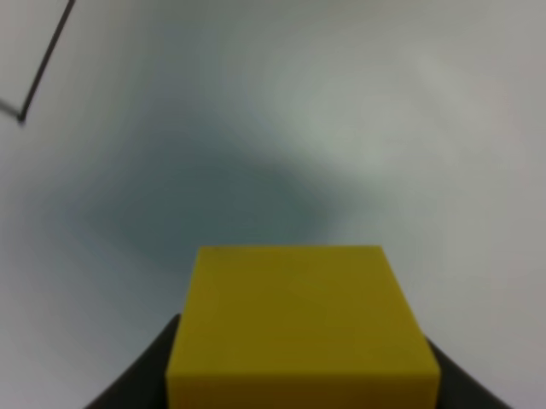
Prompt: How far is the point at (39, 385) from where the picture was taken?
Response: The distance between the lens and the point at (39, 385) is 217 millimeters.

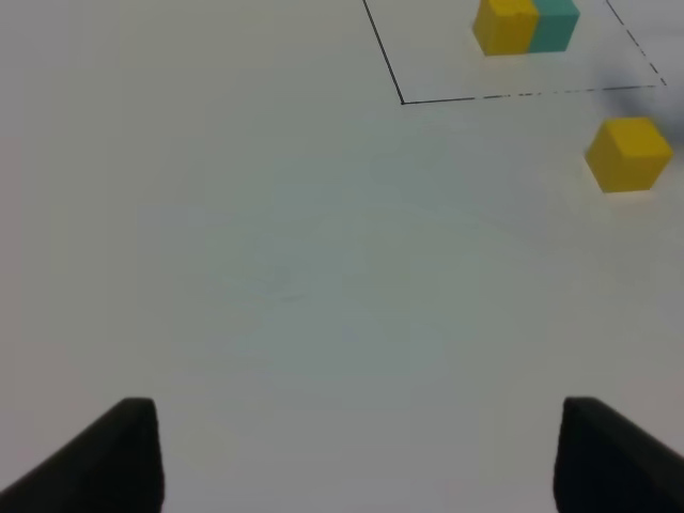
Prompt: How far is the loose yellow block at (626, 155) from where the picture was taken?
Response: The distance between the lens and the loose yellow block at (626, 155) is 450 millimeters.

